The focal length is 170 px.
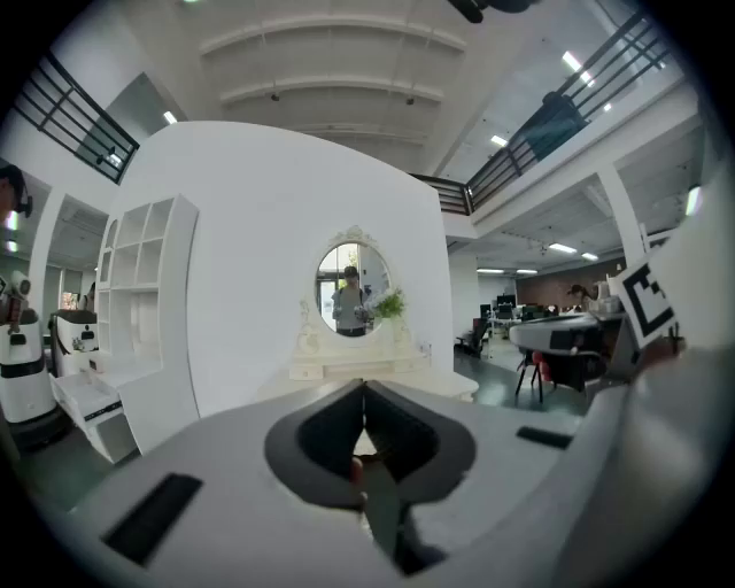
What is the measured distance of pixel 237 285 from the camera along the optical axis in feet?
2.784

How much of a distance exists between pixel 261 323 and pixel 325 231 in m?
0.636

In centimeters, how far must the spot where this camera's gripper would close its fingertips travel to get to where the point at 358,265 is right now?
92.6

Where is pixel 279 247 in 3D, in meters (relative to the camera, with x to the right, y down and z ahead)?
(-0.488, -0.277, 0.907)

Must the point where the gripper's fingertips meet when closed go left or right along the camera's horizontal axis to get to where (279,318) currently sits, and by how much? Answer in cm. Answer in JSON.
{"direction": "left", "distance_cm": 47.9}

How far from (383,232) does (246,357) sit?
1092 millimetres

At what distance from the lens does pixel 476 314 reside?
13.280 feet

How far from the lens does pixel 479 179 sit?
9.126ft

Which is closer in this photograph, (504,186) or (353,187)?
(353,187)

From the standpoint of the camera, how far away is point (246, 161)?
879 millimetres

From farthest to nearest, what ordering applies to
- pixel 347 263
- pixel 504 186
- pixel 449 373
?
pixel 504 186 → pixel 347 263 → pixel 449 373

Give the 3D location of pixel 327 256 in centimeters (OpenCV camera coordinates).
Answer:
(-21.8, -22.8, 97.2)

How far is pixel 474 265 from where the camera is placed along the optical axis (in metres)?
4.292

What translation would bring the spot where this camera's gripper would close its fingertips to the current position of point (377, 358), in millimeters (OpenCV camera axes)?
(56, 291, 804)

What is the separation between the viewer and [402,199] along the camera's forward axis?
1.077m

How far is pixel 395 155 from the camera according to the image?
411.7cm

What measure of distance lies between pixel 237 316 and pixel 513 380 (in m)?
3.069

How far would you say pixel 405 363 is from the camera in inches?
35.04

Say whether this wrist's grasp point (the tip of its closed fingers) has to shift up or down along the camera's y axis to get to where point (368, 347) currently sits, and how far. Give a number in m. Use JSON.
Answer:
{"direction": "down", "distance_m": 0.239}

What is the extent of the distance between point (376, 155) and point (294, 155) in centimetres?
434.0

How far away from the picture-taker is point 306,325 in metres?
0.912

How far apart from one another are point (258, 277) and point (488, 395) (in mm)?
2491

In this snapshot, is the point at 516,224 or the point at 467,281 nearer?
the point at 516,224

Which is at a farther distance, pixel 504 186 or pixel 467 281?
pixel 467 281

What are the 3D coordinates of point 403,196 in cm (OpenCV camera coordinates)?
(26.2, -68.3, 108.1)

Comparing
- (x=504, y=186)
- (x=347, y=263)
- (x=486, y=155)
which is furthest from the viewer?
(x=486, y=155)

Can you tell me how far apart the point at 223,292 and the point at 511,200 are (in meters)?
3.602
